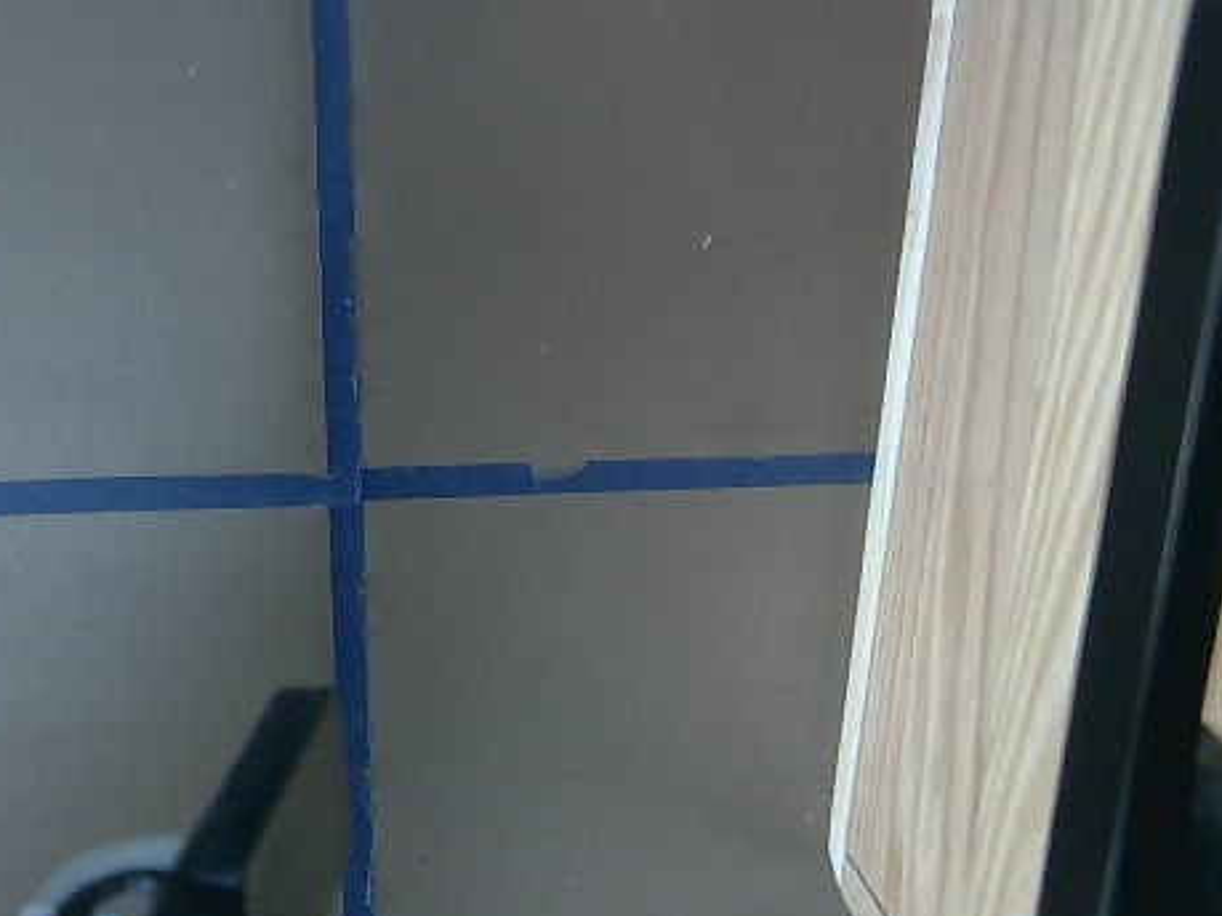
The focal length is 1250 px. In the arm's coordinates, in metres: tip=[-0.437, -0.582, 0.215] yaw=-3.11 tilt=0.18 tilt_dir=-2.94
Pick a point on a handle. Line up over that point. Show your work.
Handle: pixel (1164, 475)
Where the gripper would land: (556, 425)
Gap right in the image ~ 0.032 m
Gap up in the image ~ 0.041 m, after correcting for the viewing angle (in raw pixels, the point is below the landing spot)
Image right, in the arm's axes = (cos(yaw), sin(yaw)) = (cos(-3.11), sin(-3.11)) = (-1.000, -0.032)
Image up, in the arm's axes = (-sin(yaw), cos(yaw)) = (0.032, -1.000)
Move = gap right * image right + gap up * image up = 0.032 * (-1.000, -0.032) + 0.041 * (0.032, -1.000) = (-0.031, -0.042) m
Goal = tip + move = (-0.437, -0.582) + (-0.031, -0.042) = (-0.468, -0.624) m
Length of the move = sqrt((-0.031)**2 + (-0.042)**2) = 0.052 m
Lined up before the move (within 0.02 m)? 0.052 >= 0.02, so no
